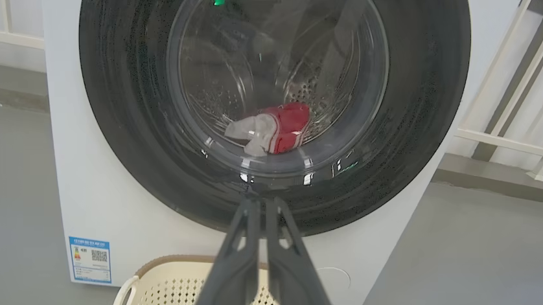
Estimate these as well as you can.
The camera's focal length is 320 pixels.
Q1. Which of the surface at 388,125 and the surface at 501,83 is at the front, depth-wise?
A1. the surface at 388,125

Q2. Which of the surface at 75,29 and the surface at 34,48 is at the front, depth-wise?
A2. the surface at 75,29

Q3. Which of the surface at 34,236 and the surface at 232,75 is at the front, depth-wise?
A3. the surface at 232,75

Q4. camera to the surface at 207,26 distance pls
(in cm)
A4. about 39.4 centimeters

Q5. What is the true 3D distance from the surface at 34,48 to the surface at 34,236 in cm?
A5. about 72.8 centimeters

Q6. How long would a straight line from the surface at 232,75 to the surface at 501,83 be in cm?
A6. about 101.4 centimeters

